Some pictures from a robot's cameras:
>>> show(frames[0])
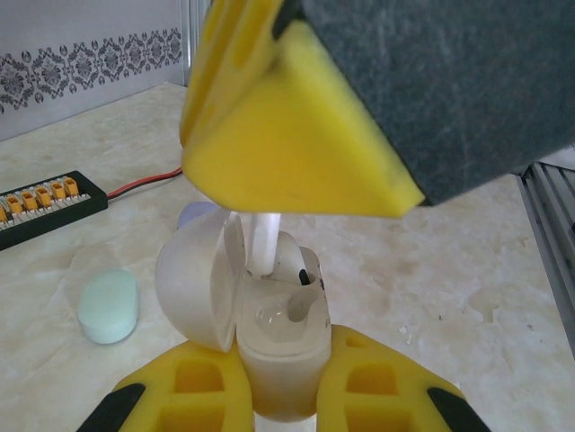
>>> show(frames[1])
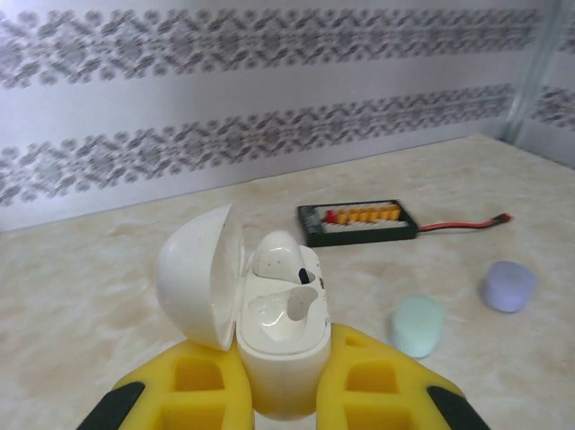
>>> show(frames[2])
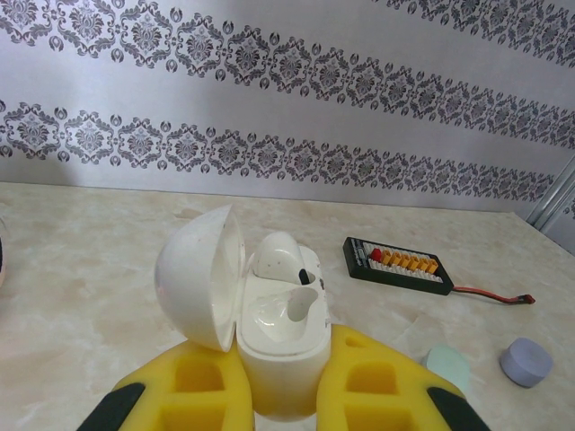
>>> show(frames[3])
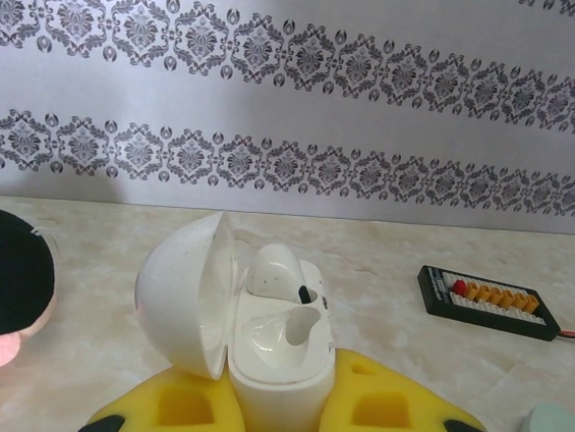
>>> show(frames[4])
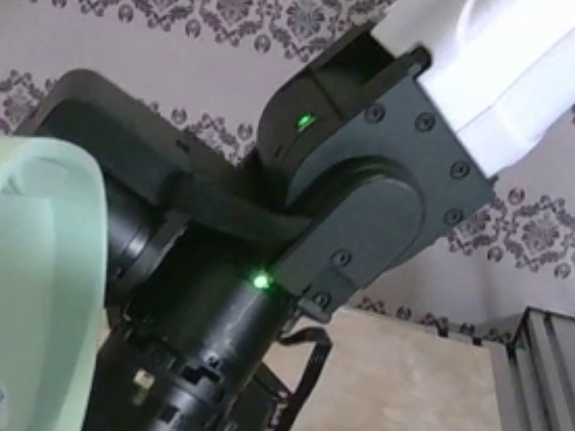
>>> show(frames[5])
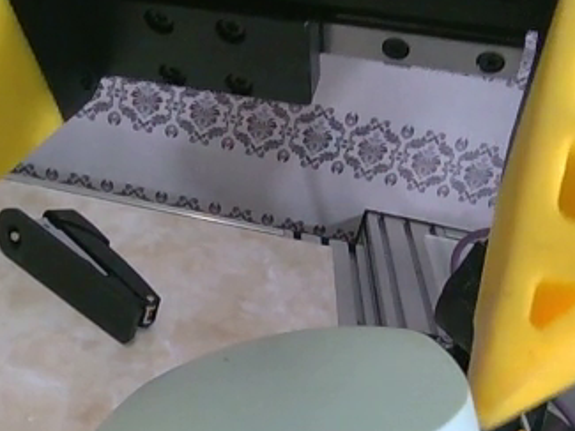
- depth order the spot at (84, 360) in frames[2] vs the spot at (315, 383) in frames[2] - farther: The spot at (84, 360) in frames[2].
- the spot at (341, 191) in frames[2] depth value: 61.7 centimeters.
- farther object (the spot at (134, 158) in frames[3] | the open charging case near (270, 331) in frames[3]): The spot at (134, 158) in frames[3].
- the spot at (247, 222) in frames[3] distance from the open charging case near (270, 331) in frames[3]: 44.1 centimeters.
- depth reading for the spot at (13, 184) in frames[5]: 65.5 centimeters.
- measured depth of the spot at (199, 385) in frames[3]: 7.0 centimeters.
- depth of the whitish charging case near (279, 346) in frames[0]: 6.9 centimeters.
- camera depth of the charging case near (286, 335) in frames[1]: 7.4 centimeters.
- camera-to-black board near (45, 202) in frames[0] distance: 36.1 centimeters.
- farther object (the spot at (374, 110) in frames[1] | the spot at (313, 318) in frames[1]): The spot at (374, 110) in frames[1].
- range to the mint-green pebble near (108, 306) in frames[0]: 26.1 centimeters.
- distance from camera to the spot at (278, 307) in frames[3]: 8.4 centimeters.
